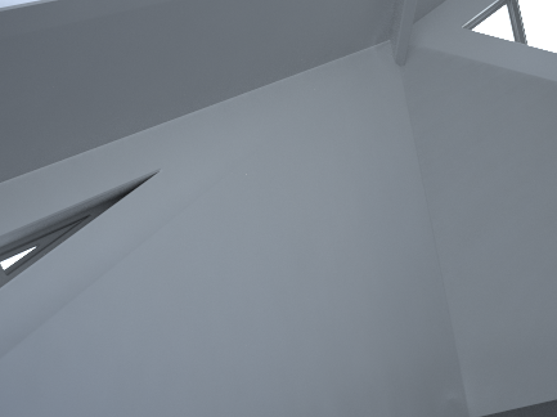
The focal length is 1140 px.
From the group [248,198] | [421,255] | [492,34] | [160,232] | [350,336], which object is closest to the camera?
[160,232]

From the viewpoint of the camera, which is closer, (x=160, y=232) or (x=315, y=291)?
(x=160, y=232)

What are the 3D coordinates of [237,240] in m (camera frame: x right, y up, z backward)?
(-0.47, -0.37, -13.51)

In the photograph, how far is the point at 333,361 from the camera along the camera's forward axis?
14.5 meters

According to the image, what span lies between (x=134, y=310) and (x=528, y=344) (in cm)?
780

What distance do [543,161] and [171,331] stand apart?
818cm

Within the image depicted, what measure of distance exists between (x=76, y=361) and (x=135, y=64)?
3137mm

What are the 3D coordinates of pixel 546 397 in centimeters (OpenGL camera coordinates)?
(413, -292, -1739)

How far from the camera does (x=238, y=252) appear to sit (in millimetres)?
13475

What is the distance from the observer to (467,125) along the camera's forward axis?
58.8 ft

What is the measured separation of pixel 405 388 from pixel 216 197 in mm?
4338

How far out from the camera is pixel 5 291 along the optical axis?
424 inches

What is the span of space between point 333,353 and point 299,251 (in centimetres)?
137

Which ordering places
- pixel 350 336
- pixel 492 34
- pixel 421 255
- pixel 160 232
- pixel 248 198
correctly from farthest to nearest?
pixel 492 34
pixel 421 255
pixel 350 336
pixel 248 198
pixel 160 232

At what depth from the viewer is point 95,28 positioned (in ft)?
36.8

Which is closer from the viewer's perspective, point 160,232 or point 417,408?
point 160,232

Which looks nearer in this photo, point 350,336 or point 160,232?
point 160,232

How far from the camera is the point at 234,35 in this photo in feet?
44.5

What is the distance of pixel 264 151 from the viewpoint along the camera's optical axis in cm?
1436

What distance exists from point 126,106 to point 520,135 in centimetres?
788

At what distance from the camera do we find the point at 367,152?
16.4 m

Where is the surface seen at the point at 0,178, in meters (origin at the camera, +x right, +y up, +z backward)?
(-2.62, 0.29, -11.25)

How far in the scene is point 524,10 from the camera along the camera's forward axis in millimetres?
19176
